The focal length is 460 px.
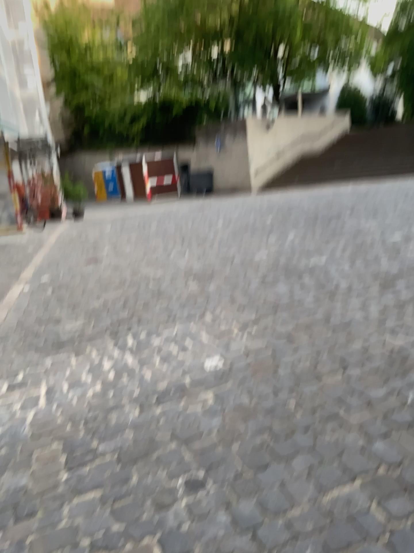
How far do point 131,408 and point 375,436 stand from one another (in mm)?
1366

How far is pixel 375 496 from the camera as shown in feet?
5.98

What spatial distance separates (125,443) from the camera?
7.95ft

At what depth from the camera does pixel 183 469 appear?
2162 mm

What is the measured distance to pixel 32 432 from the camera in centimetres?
265

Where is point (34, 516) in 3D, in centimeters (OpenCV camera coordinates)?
(-75, 105, 201)

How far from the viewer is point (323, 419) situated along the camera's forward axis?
2344 millimetres

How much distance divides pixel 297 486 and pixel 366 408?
66 cm

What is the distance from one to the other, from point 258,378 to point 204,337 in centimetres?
89

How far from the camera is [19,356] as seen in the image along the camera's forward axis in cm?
386

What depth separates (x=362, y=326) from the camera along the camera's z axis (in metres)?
3.40

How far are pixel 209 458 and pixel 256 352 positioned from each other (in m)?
1.11

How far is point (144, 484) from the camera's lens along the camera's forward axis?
2.11 meters

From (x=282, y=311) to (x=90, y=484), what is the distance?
7.73ft

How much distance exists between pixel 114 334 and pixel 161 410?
5.09 feet

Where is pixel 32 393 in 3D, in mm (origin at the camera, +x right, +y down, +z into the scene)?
(-1189, 800, 3139)

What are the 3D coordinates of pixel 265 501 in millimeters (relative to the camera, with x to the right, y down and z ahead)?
(233, 918, 1883)

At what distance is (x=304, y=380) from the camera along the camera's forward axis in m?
2.73
